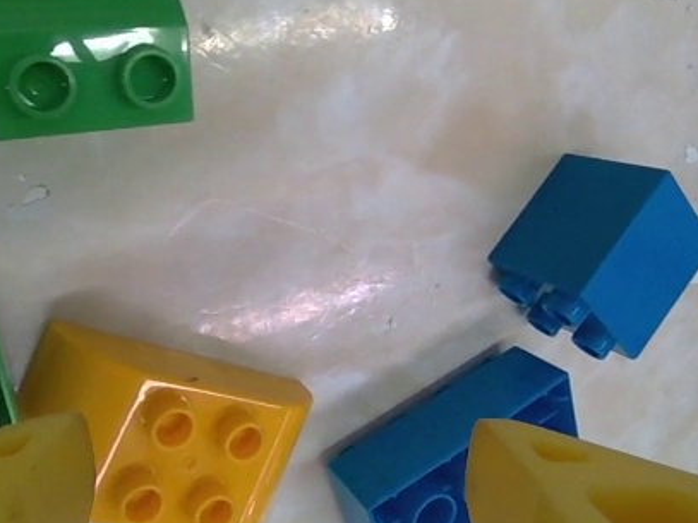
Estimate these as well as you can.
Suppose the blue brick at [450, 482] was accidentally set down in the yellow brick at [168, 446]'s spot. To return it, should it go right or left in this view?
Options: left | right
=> right
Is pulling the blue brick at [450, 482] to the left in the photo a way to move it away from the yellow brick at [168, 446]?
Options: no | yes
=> no
